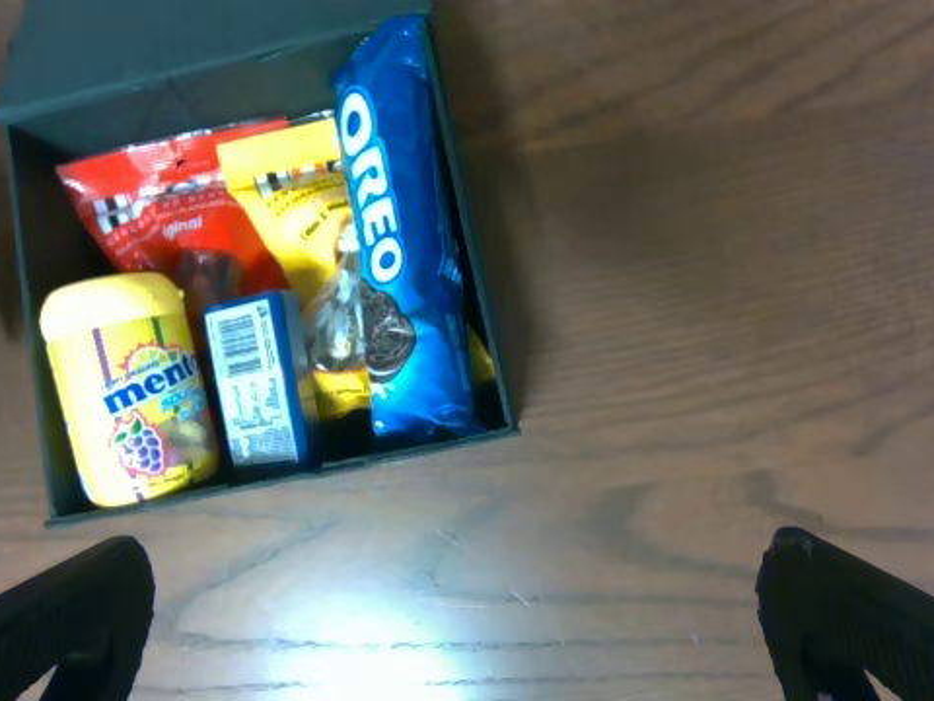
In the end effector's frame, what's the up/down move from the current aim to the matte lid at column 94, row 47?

Up by 3.0 inches

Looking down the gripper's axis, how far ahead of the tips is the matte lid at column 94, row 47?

9.3 inches

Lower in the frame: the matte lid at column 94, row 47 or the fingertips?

The fingertips

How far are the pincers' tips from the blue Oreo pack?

6.6 inches

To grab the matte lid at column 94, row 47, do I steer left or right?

Left

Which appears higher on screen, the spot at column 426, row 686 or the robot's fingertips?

The robot's fingertips

